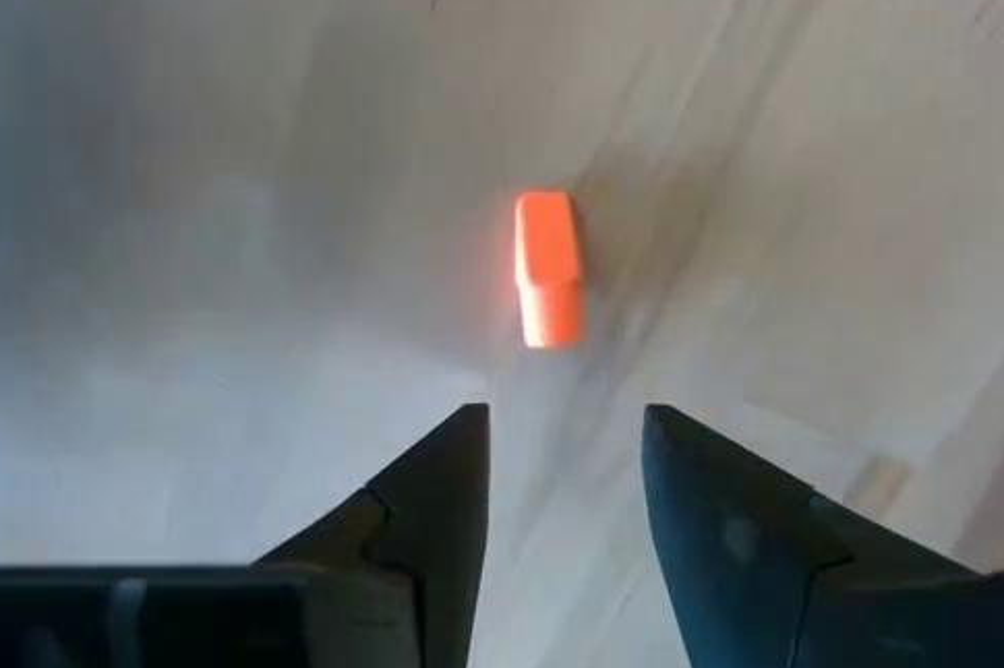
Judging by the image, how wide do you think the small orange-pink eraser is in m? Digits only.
0.011

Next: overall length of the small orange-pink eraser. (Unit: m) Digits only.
0.025

